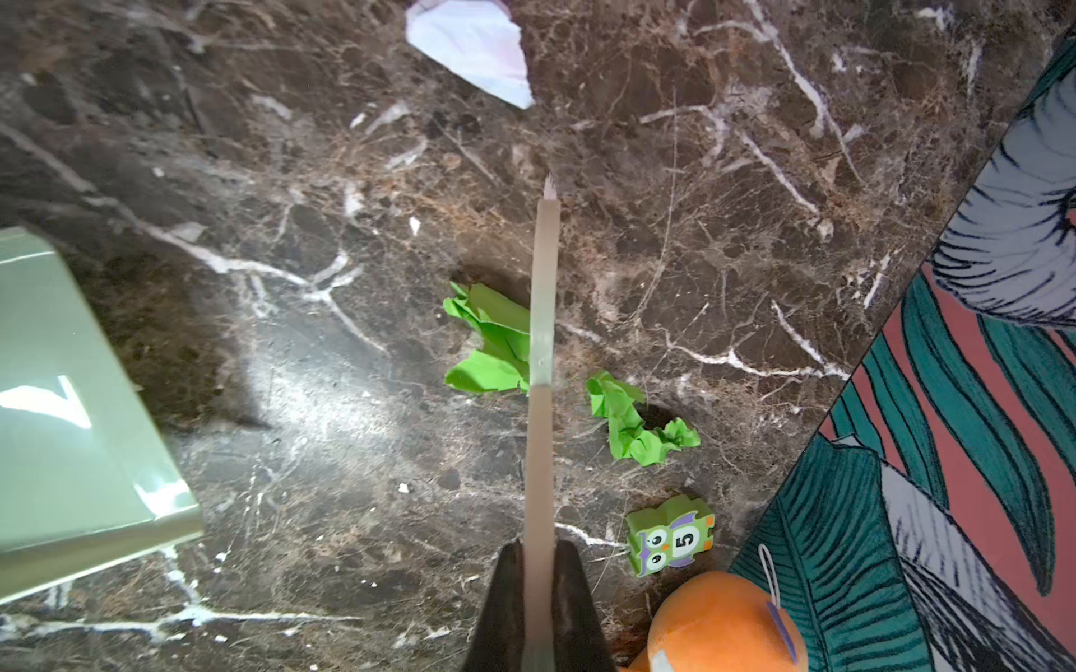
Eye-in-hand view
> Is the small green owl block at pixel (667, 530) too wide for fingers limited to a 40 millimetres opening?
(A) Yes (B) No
A
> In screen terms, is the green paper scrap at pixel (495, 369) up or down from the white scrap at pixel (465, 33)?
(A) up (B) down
B
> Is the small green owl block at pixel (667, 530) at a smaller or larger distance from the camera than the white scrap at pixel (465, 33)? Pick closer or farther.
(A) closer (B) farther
B
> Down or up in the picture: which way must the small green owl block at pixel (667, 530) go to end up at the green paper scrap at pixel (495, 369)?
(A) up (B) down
A
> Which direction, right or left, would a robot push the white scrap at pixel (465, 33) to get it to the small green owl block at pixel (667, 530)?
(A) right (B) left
A
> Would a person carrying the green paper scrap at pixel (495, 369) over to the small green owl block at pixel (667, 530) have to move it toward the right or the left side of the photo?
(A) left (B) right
B
